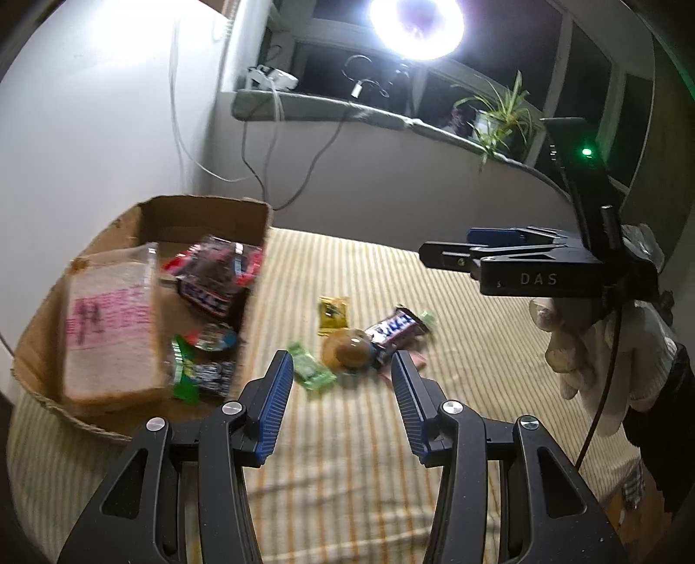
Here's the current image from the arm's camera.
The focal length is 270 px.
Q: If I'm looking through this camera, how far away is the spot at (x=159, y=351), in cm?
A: 14.1 cm
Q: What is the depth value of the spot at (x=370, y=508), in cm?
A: 12.5 cm
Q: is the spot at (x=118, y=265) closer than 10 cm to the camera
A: no
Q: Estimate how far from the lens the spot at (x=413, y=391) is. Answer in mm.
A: 86 mm
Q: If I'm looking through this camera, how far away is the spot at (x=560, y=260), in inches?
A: 3.9 in
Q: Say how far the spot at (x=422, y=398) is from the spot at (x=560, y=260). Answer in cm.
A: 9.8 cm
